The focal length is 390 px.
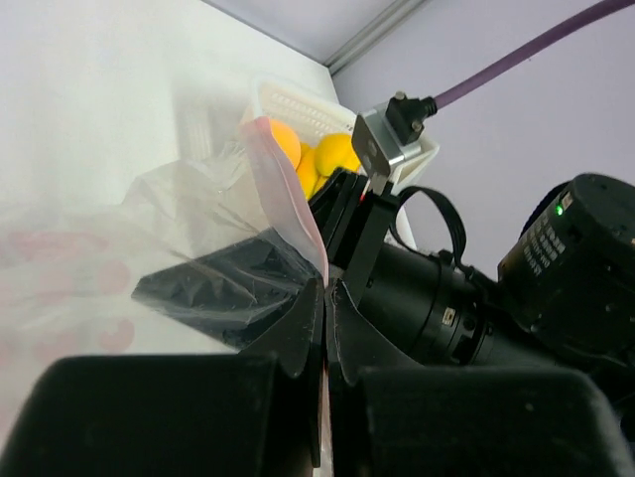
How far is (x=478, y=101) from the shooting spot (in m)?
0.660

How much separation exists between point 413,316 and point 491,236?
53.2 centimetres

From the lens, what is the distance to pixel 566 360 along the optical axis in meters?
0.165

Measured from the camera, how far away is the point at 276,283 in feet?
0.612

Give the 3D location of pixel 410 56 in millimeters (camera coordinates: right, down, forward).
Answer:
(170, -354, 746)

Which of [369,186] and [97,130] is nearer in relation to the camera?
[369,186]

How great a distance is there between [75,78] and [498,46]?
61.9 centimetres

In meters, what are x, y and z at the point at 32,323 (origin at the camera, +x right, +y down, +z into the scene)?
(-0.220, 0.064, 0.290)

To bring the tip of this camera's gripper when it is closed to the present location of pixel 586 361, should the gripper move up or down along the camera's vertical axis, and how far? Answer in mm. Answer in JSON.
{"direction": "down", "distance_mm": 31}

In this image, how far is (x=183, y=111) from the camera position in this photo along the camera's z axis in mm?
479

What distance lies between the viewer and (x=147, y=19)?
0.490 meters

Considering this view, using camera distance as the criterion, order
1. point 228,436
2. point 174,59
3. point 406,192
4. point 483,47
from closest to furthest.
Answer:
point 228,436 → point 406,192 → point 174,59 → point 483,47

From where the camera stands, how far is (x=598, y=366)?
0.528ft

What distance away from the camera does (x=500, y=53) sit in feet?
2.088

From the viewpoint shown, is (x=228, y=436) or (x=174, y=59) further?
(x=174, y=59)

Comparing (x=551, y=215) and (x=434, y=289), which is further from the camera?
(x=434, y=289)

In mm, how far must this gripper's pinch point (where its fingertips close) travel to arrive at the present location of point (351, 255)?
36

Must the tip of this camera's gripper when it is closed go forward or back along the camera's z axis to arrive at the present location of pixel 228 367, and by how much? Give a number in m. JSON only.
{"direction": "back", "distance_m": 0.116}

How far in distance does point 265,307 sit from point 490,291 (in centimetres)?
10.6

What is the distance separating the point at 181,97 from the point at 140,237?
0.209m

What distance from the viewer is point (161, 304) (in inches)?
7.39

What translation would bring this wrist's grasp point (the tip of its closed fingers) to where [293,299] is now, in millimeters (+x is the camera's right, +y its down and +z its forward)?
(-15, 9, 35)

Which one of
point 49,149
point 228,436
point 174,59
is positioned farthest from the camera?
point 174,59

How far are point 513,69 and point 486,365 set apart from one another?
0.608 metres

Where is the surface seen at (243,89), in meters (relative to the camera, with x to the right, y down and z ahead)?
(-0.119, -0.224, 0.581)

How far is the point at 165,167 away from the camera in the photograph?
42.9 centimetres
